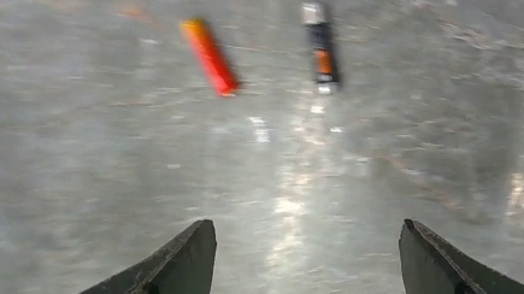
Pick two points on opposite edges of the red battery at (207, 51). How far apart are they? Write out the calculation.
Real size ≈ 4.5 cm
Edges: (190, 18), (231, 94)
Size in pixels = √((231 - 190)² + (94 - 18)²) = 86 px
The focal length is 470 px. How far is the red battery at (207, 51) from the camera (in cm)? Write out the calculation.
Depth = focal length · real size / size in pixels = 470 · 4.5 / 86 = 24.6 cm
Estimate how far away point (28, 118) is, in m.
0.294
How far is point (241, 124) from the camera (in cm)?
24.8
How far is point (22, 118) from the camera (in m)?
0.296
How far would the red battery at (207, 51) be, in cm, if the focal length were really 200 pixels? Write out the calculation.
Depth = focal length · real size / size in pixels = 200 · 4.5 / 86 = 10.5 cm
